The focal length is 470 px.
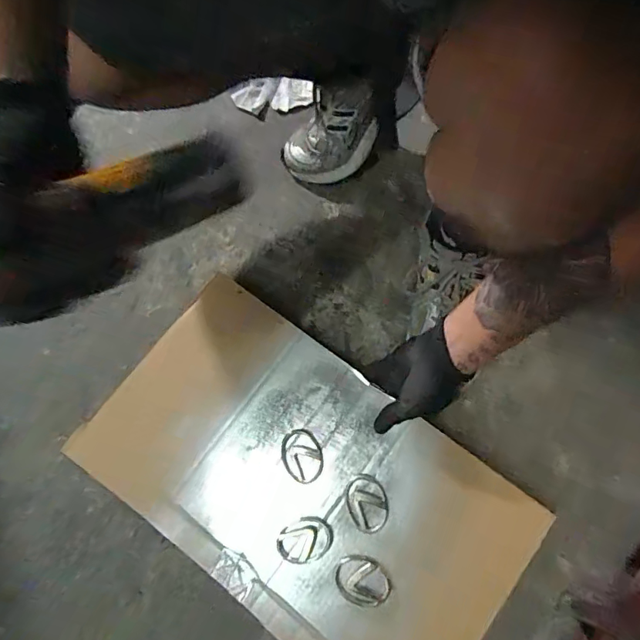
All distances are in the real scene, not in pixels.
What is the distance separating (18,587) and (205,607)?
0.225 metres

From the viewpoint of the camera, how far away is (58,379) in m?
0.626

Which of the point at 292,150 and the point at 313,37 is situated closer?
the point at 313,37

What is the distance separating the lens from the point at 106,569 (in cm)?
55.9

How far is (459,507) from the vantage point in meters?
0.547

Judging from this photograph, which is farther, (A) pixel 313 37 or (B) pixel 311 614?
(A) pixel 313 37

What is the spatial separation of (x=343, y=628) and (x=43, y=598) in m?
0.349

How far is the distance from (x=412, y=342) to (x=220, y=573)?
13.73 inches

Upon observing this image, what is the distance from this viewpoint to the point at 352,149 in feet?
2.313

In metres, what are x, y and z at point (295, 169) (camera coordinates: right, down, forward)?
(-0.038, -0.235, 0.737)

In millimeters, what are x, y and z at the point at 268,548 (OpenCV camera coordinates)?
(-59, 264, 546)

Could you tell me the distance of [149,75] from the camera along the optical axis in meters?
0.497

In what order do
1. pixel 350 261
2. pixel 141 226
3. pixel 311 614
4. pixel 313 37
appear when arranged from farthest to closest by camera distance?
pixel 350 261 > pixel 313 37 > pixel 311 614 > pixel 141 226

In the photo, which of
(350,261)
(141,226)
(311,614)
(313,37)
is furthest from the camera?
(350,261)

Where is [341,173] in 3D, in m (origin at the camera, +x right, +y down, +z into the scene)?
(0.033, -0.225, 0.728)

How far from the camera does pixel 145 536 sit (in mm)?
566

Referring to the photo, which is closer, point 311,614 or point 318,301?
point 311,614

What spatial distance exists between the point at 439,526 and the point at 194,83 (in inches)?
22.71

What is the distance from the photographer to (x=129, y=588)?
55.1 cm

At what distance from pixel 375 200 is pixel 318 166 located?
10.2 cm

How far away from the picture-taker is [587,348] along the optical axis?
1.998ft

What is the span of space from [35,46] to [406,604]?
1.992ft

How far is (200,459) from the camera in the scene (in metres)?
0.587
